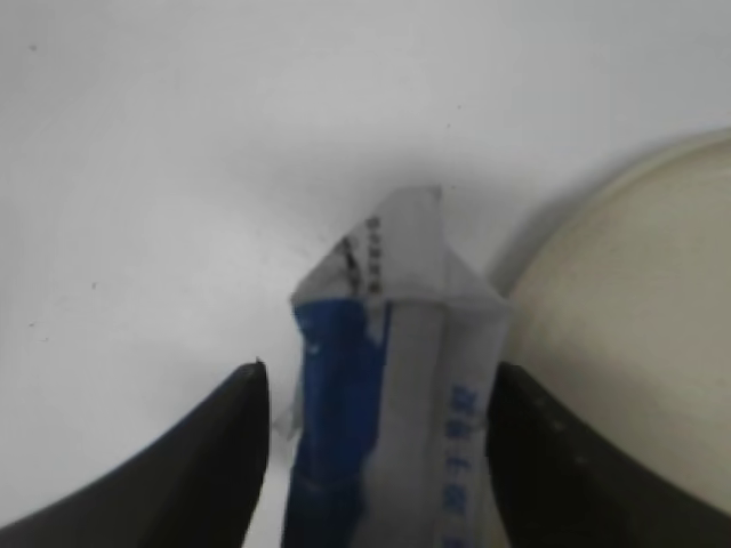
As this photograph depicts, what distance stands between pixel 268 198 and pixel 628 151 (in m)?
0.124

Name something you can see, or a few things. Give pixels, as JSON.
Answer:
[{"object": "milk", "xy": [400, 378]}]

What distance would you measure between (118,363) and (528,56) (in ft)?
0.566

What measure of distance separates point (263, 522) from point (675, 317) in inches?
5.60

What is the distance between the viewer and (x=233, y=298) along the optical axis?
0.609 feet

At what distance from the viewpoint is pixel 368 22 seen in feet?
0.650

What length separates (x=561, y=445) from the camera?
0.277ft

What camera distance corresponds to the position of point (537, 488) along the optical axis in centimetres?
9.1

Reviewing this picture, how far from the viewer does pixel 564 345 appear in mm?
173

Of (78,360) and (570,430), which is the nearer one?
(570,430)

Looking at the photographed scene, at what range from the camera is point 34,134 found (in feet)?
0.625

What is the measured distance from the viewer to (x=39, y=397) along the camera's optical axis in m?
0.182

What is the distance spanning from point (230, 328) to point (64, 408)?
58mm

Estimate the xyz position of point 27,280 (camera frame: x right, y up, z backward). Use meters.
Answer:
(-0.112, -0.007, -0.185)

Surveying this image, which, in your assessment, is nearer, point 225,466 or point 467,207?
point 225,466

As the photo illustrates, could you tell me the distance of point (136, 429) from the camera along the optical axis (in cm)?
18.1

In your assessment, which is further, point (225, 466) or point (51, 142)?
point (51, 142)

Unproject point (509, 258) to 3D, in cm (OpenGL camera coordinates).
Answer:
(4.8, 0.0, -18.9)
